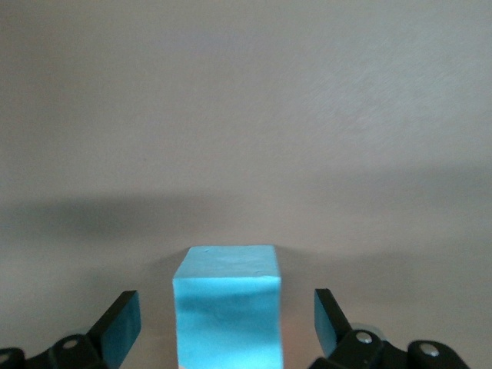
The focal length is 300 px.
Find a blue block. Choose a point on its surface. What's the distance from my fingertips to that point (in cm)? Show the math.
Where the fingertips would meet: at (228, 294), depth ≈ 16.4 cm
Blue block: at (224, 307), depth ≈ 16.3 cm
Ahead = object depth - fingertip depth = 16.3 - 16.4 = -0.1 cm
Right of the fingertips ≈ -0.2 cm
Down from the fingertips ≈ 0.7 cm
Distance = √(ahead² + right² + down²) = √((-0.1)² + (-0.2)² + 0.7²) = 0.7 cm
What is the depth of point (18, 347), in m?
0.24
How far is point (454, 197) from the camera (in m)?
0.22
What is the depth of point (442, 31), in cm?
20.4
